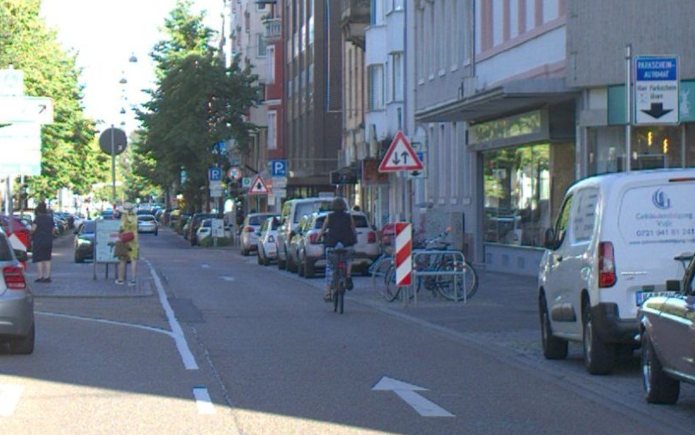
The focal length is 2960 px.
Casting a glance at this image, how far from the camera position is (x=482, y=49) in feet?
259

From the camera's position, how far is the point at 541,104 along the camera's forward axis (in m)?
65.4

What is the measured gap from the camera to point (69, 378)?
83.7ft

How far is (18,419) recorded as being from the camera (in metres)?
20.8

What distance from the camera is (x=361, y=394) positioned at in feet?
76.4

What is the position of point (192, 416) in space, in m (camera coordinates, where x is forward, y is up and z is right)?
(21.14, -1.41, -1.11)

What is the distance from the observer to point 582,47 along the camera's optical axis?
196ft

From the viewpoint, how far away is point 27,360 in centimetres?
2843

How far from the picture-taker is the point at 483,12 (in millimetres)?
79005

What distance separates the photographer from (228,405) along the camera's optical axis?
22.0 m
